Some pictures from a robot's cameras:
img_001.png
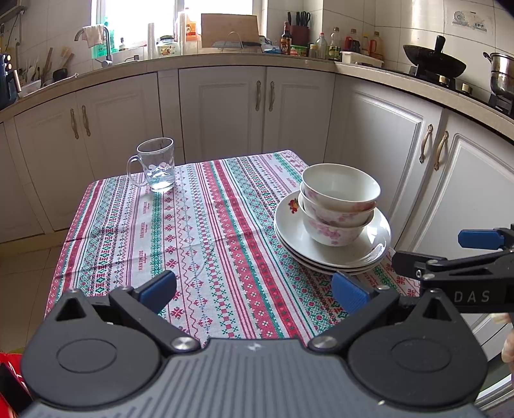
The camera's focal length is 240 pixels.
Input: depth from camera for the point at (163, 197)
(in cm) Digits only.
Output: 46.0
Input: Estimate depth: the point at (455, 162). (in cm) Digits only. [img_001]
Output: 54.2
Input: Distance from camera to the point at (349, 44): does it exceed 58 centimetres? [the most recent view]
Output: yep
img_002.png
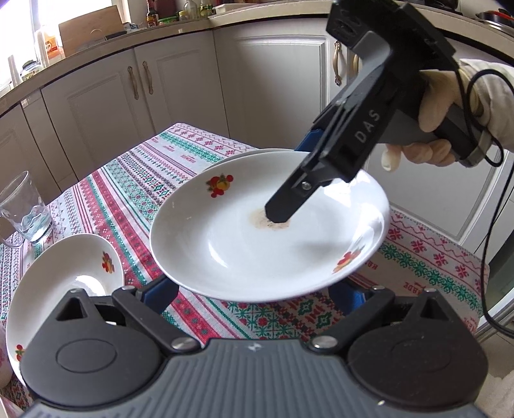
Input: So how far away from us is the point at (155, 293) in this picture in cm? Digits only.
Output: 10.6
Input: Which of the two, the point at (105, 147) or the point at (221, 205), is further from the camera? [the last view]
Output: point at (105, 147)
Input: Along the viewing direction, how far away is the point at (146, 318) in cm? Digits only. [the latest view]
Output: 7.1
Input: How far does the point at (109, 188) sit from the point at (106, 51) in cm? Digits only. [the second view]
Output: 62.0
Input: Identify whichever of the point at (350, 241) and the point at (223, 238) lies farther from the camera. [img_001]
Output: point at (223, 238)
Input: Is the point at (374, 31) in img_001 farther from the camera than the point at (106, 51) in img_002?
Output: yep
